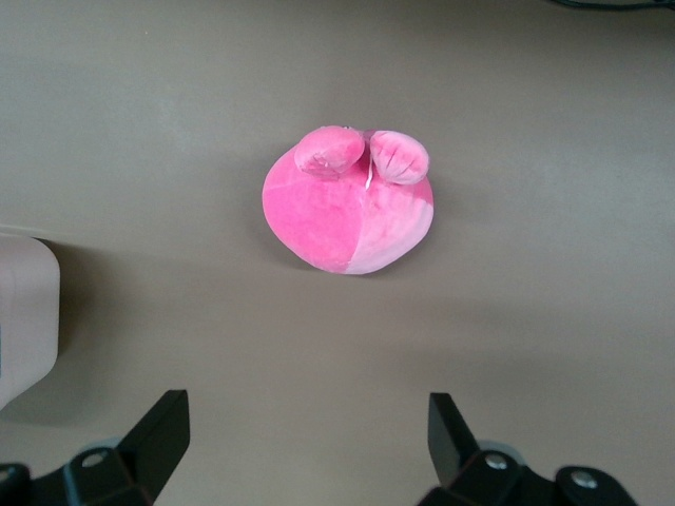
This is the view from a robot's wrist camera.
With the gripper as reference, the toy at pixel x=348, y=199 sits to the right.
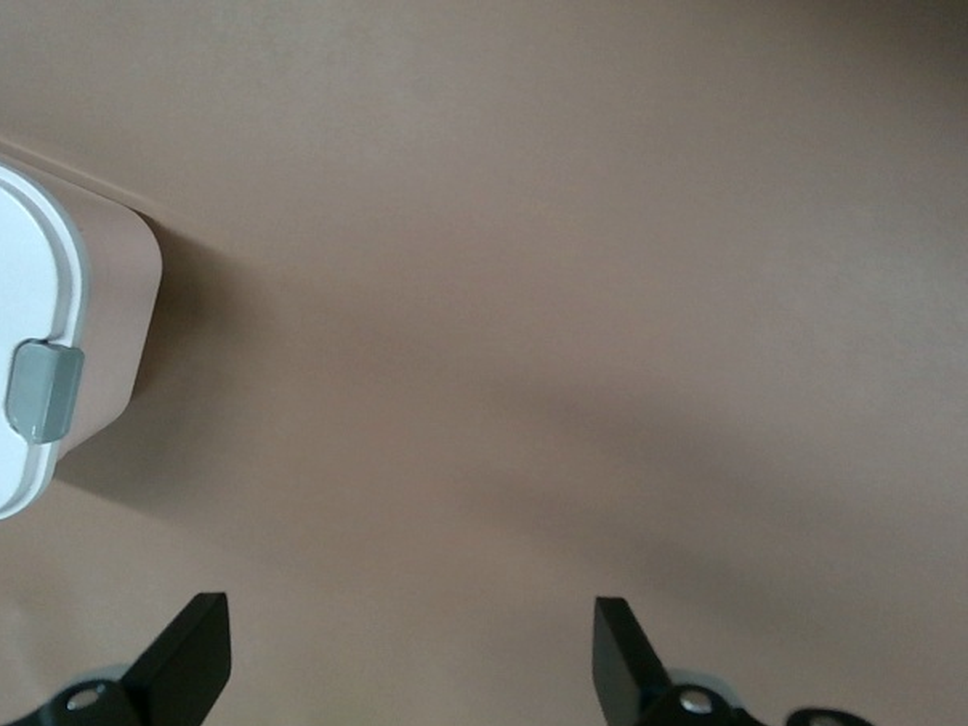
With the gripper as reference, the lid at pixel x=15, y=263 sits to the left.
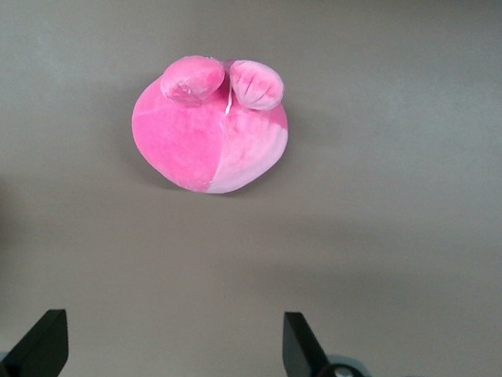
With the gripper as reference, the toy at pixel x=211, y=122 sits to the right.
